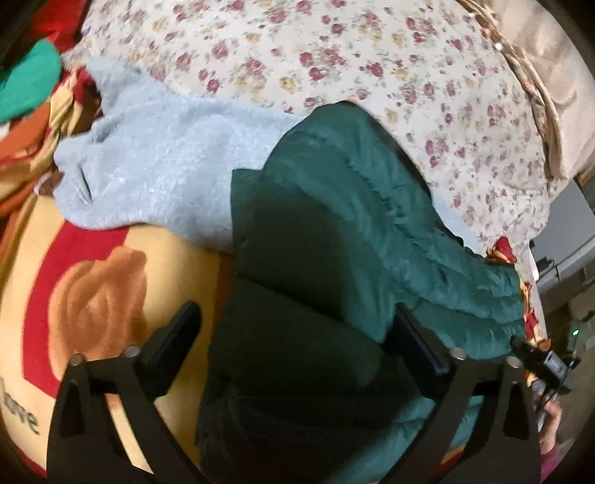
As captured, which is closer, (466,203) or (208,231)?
(208,231)

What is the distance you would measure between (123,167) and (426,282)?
0.314 m

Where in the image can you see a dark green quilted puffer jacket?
[334, 238]

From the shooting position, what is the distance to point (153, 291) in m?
0.140

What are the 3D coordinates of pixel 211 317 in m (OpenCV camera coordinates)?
(-0.060, 0.053, 0.153)

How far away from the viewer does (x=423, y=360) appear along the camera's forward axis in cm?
7.1

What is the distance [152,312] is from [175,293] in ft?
0.079

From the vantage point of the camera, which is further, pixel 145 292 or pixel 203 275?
pixel 203 275

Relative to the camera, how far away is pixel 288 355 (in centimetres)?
8.0

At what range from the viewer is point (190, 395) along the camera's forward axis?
0.113 metres

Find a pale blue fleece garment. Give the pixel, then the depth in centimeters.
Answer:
(160, 164), 17.8 centimeters

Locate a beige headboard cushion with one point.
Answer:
(550,56)

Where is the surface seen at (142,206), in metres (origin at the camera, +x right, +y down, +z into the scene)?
(-0.116, -0.029, 0.146)

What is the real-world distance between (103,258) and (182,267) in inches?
3.04

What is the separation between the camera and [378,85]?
0.286m

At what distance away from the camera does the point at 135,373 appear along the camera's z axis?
5.3 cm

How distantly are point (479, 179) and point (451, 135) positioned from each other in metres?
0.159

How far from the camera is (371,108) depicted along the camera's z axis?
0.993 feet

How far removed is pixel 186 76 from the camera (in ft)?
0.798

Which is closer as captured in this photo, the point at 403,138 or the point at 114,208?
the point at 114,208

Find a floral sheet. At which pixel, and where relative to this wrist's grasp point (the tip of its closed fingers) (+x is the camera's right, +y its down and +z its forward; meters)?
(372, 60), offset (0.123, -0.327, 0.132)
